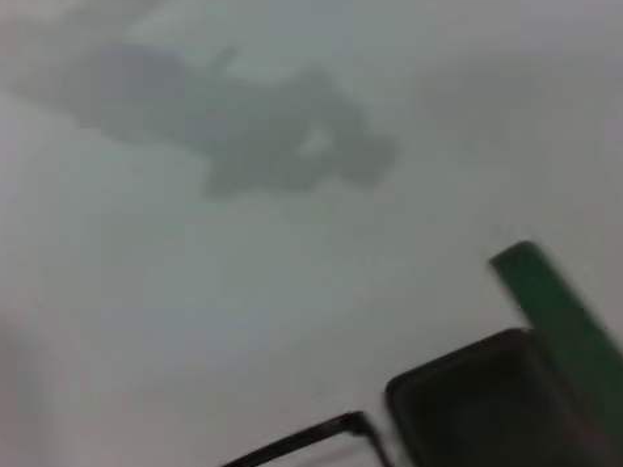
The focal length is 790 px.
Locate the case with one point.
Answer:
[505,426]

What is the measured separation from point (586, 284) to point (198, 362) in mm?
155

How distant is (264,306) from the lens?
327 mm

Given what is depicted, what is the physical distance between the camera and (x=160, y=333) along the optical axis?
12.87 inches

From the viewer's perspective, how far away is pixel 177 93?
1.357ft

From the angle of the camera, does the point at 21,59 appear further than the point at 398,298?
Yes

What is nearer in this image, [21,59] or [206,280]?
[206,280]

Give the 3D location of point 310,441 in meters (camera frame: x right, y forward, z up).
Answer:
(-0.001, 0.294, -0.076)

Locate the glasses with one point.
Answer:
(277, 450)

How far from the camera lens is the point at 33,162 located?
1.311ft

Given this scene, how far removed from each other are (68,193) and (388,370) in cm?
17.9

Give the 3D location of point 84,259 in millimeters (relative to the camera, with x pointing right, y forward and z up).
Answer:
(-102, 354, -12)

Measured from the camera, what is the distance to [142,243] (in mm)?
355

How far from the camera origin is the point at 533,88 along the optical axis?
1.234 ft

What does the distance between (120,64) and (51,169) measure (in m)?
0.081

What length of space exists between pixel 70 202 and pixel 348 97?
14.4 cm

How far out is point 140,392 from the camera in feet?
1.027

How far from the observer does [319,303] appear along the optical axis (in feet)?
1.063
